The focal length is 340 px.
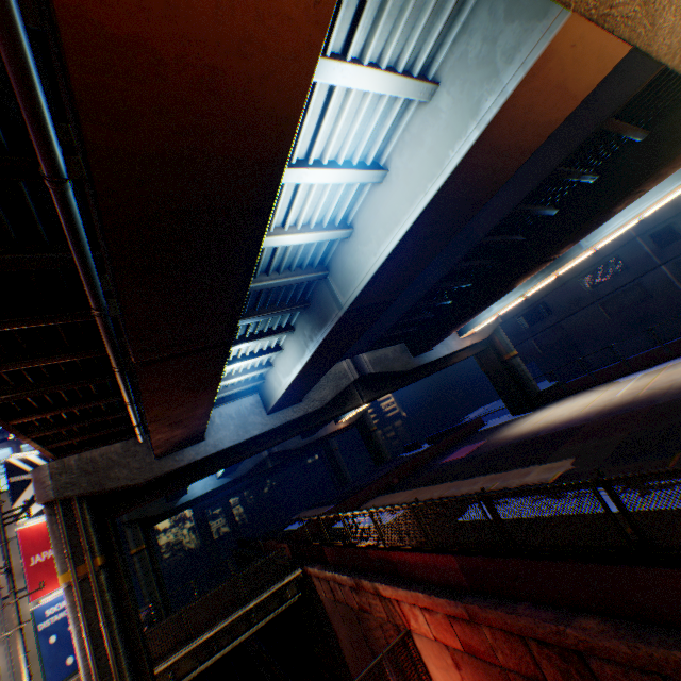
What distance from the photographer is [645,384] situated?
1819 cm

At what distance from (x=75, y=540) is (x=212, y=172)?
16.4m

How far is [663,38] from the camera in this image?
4160 millimetres

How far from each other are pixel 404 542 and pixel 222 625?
11.3m

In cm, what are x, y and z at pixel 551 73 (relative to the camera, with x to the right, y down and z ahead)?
(314, -397, 507)

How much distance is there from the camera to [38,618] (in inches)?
793

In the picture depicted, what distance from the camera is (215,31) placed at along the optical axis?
2.79 metres

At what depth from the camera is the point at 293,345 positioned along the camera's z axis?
13.4 m

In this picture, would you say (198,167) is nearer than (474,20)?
Yes

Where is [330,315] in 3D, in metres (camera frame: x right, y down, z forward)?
(-0.32, -0.78, 10.63)

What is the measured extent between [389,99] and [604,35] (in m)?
3.15

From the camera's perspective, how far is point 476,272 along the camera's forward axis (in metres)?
18.5

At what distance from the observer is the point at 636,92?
9531 millimetres

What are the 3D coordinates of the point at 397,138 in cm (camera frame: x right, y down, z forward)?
(115, -408, 689)

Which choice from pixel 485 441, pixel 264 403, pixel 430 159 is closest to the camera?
pixel 430 159

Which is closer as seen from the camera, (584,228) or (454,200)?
(454,200)

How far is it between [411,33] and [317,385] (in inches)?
665

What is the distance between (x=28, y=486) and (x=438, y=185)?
102 feet

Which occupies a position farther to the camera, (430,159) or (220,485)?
(220,485)

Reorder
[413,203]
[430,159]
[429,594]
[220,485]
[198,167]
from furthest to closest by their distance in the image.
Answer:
[220,485] → [429,594] → [413,203] → [430,159] → [198,167]

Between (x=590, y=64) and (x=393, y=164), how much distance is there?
3383mm

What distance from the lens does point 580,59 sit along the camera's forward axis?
16.6ft

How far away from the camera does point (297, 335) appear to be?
42.3ft
